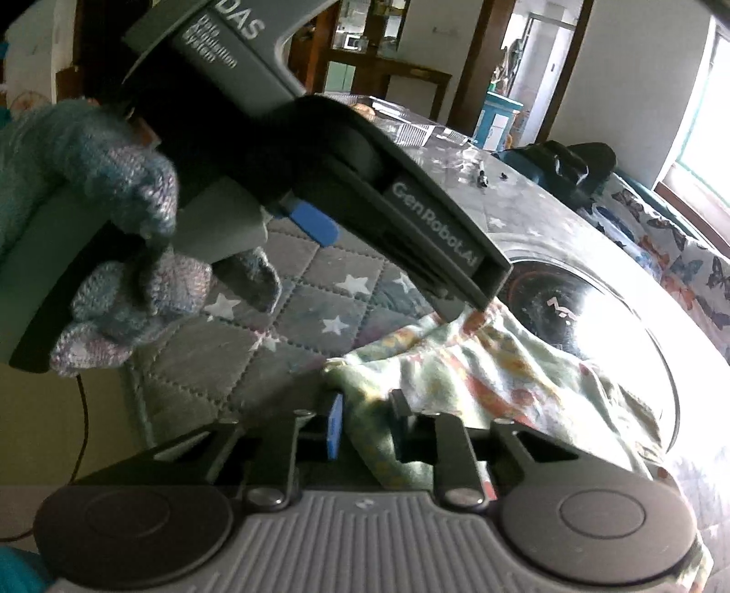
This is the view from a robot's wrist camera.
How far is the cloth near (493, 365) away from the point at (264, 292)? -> 143 millimetres
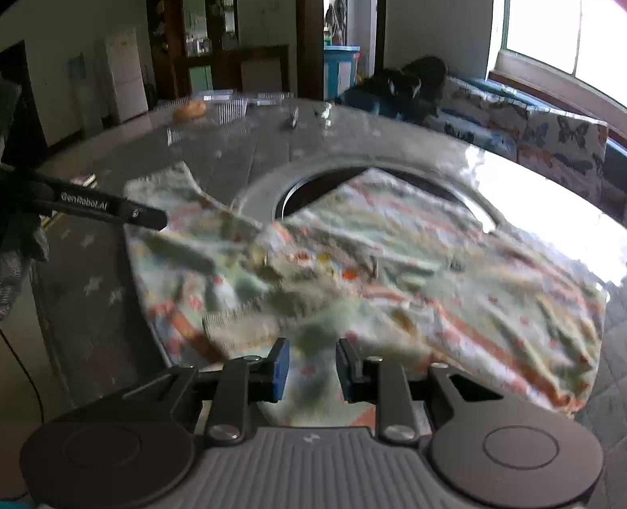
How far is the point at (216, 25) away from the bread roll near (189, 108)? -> 3161 millimetres
